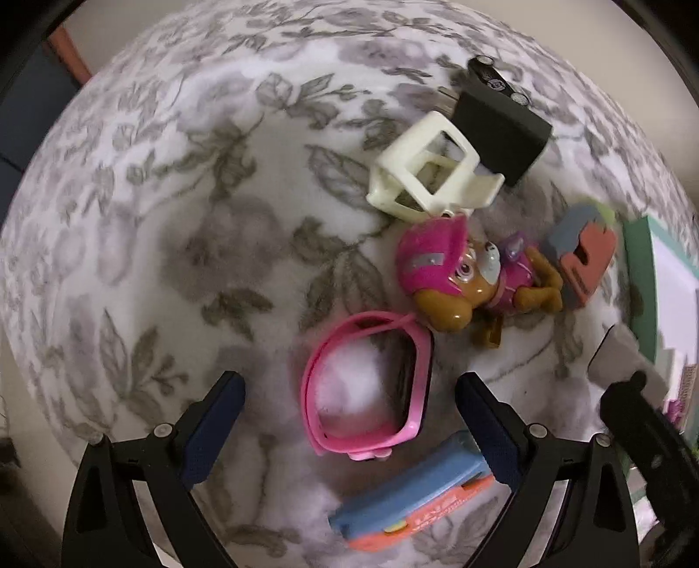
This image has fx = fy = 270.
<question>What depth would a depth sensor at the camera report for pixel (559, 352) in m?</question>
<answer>0.111 m</answer>
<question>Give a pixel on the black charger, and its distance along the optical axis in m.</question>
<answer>(498, 127), 0.096 m</answer>
